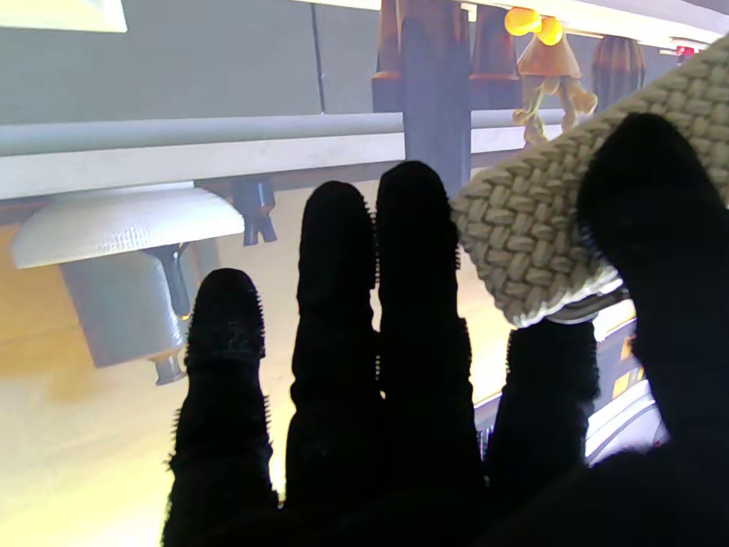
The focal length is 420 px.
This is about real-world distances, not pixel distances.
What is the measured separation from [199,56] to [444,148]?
9.53 inches

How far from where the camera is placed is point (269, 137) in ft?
1.173

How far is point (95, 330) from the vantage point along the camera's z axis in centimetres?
33.9

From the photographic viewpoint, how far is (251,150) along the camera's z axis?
35.4cm

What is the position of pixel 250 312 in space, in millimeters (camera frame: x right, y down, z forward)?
(-33, 11, 125)

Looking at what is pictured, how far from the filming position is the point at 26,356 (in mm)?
324

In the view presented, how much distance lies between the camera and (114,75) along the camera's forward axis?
301 millimetres

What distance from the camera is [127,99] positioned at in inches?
12.13

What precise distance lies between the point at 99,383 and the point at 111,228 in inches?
4.93

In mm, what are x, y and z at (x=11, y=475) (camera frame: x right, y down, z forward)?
(-267, 154, 341)

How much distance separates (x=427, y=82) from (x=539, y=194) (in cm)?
36.5

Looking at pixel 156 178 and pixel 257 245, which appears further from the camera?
pixel 257 245

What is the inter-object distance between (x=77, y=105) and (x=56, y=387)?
20.7cm

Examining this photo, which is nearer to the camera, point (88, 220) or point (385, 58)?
point (88, 220)

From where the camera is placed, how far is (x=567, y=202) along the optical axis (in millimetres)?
89

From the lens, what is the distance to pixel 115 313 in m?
0.341

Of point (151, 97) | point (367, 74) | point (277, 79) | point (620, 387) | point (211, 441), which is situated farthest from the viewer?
point (620, 387)

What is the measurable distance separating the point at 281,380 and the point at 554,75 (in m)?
0.477

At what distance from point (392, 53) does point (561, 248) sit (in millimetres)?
361

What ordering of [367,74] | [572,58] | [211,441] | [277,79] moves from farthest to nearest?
[572,58] > [367,74] > [277,79] > [211,441]

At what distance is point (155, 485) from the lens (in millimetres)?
397

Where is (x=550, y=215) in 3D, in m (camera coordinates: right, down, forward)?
(0.042, -0.013, 0.089)

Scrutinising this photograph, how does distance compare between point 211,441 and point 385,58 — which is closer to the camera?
point 211,441
